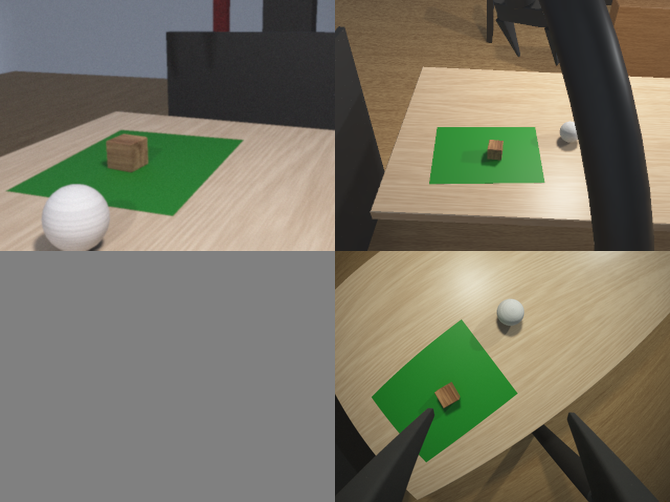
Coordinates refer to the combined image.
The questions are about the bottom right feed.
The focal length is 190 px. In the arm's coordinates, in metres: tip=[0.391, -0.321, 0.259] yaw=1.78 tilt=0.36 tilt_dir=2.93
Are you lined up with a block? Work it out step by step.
Block: at (447, 395)
Going straight down, the gripper lands at: (481, 375)
Error right in the picture ≈ -0.068 m
Error up in the picture ≈ -0.037 m
Picture right, in the arm's axes = (cos(yaw), sin(yaw)) = (cos(1.78), sin(1.78)) = (-0.208, 0.978)
Picture up, in the arm's axes = (-sin(yaw), cos(yaw)) = (-0.978, -0.208)
Move = error right × picture right + error up × picture up = -0.068 × (-0.208, 0.978) + (-0.037) × (-0.978, -0.208) = (0.050, -0.059) m
Target = tip + move = (0.391, -0.321) + (0.050, -0.059) = (0.441, -0.380) m
Length of the move = √(0.050² + (-0.059)²) = 0.077 m
Lined up (within 0.02 m)? 0.077 ≥ 0.02, so no
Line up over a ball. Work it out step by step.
Ball: at (510, 312)
Going straight down, the gripper lands at: (481, 375)
Error right in the picture ≈ 0.049 m
Error up in the picture ≈ 0.127 m
Picture right, in the arm's axes = (cos(yaw), sin(yaw)) = (cos(1.78), sin(1.78)) = (-0.208, 0.978)
Picture up, in the arm's axes = (-sin(yaw), cos(yaw)) = (-0.978, -0.208)
Move = error right × picture right + error up × picture up = 0.049 × (-0.208, 0.978) + 0.127 × (-0.978, -0.208) = (-0.134, 0.022) m
Target = tip + move = (0.391, -0.321) + (-0.134, 0.022) = (0.257, -0.299) m
Length of the move = √((-0.134)² + 0.022²) = 0.136 m
Lined up before the move (within 0.02 m)? 0.136 ≥ 0.02, so no
